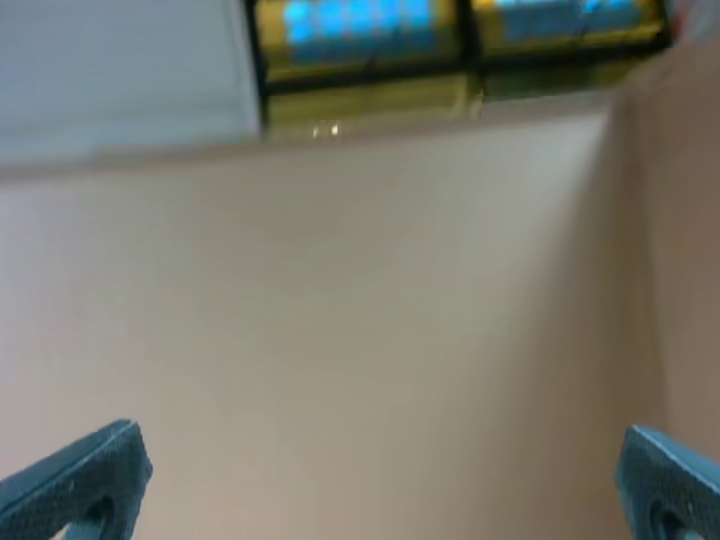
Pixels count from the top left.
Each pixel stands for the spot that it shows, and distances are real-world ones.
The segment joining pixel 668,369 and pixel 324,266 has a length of 54 centimetres.
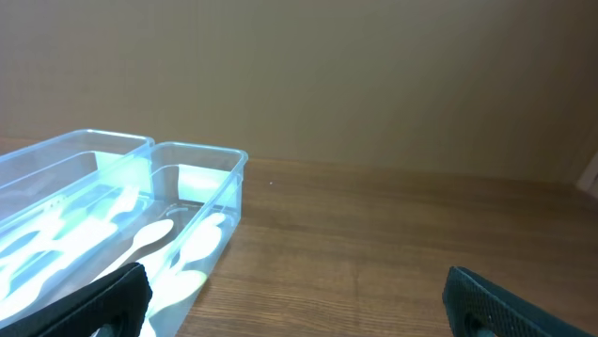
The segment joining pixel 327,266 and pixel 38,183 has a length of 39 centimetres.
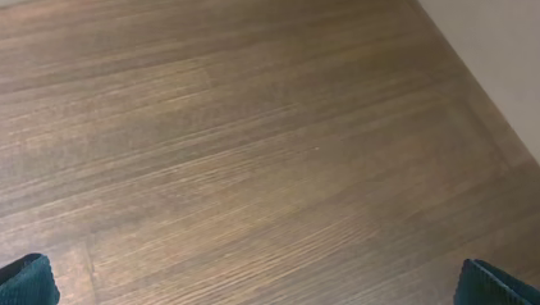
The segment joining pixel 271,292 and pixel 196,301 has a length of 7 centimetres.
